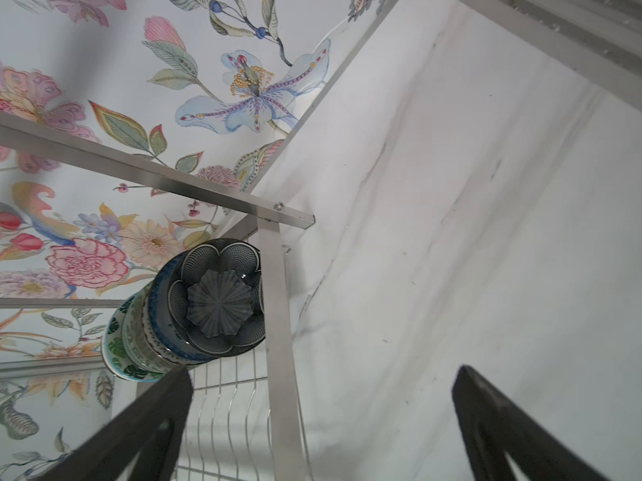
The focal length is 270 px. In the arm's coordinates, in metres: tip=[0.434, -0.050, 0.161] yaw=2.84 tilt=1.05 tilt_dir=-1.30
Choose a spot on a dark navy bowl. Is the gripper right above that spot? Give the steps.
Dark navy bowl: pixel (219, 303)
Going straight down, the gripper lands at: (455, 354)
Offset right in the image ≈ -0.223 m
Offset up in the image ≈ 0.045 m
Image right, in the arm's axes = (cos(yaw), sin(yaw)) = (cos(2.84), sin(2.84)) = (-0.955, 0.297)
Image up, in the arm's axes = (-sin(yaw), cos(yaw)) = (-0.297, -0.955)
Move = offset right × image right + offset up × image up = -0.223 × (-0.955, 0.297) + 0.045 × (-0.297, -0.955) = (0.200, -0.109) m
New position = tip + move = (0.434, -0.050) + (0.200, -0.109) = (0.634, -0.159) m
Length of the move = √(0.200² + (-0.109)²) = 0.228 m
Lined up (within 0.02 m)? 0.228 ≥ 0.02, so no
